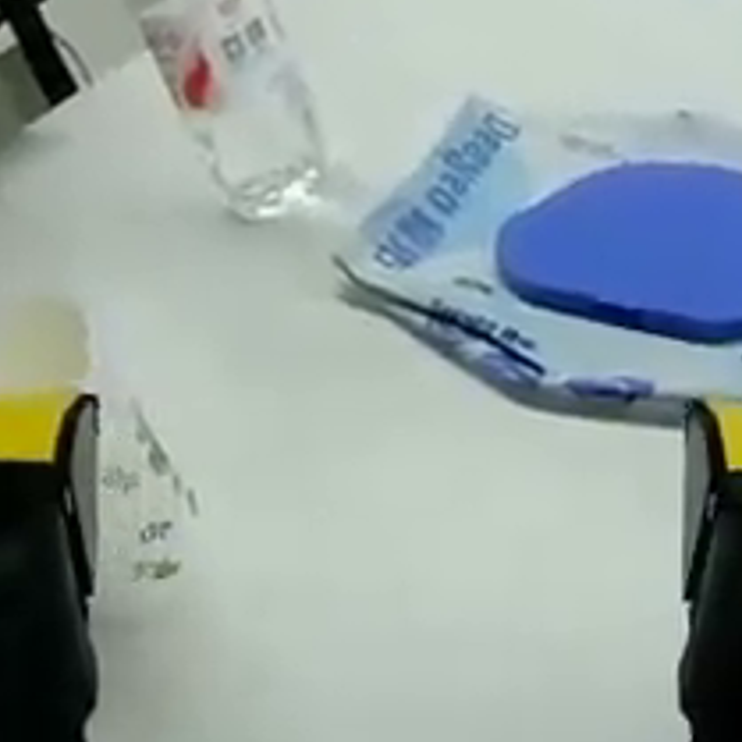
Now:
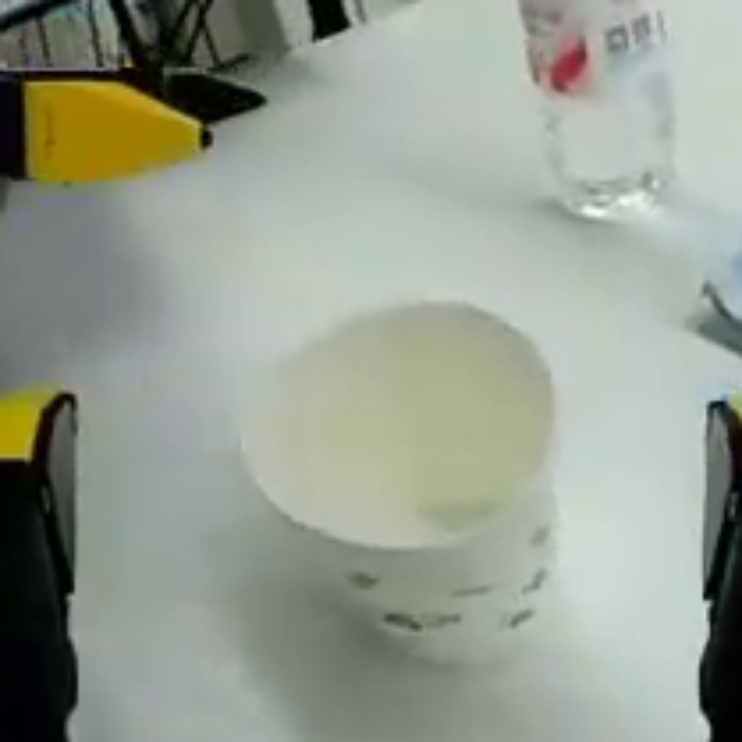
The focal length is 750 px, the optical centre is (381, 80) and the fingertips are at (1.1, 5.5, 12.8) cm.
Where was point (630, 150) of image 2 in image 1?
[275, 147]
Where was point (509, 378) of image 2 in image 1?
[72, 349]
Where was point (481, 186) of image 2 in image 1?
[167, 210]
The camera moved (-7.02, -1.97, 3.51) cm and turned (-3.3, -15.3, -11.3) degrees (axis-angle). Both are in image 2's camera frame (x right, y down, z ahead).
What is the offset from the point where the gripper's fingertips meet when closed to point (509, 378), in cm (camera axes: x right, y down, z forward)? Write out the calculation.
Same point in image 1: (72, 349)
Lens distortion: too large to triangulate
Depth by eye ~ 15.7 cm
Right of the camera ~ 2.9 cm
Down from the camera ~ 6.7 cm
Offset = (right, down, depth) - fingertips = (2.9, 6.7, 15.7) - (1.1, 5.5, 12.8) = (1.8, 1.2, 2.9) cm
Between the fingers? no
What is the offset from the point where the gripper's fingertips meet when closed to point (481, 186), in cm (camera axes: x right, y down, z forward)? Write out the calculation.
Same point in image 1: (167, 210)
Lens distortion: too large to triangulate
Depth by eye ~ 38.2 cm
Right of the camera = (x - centre x) * depth / focal length = (481 - 381) * 38.2 / 750 = 5.1 cm
Down from the camera = (y - centre y) * depth / focal length = (186 - 80) * 38.2 / 750 = 5.4 cm
Offset = (right, down, depth) - fingertips = (5.1, 5.4, 38.2) - (1.1, 5.5, 12.8) = (4.0, -0.1, 25.4) cm
Between the fingers? no
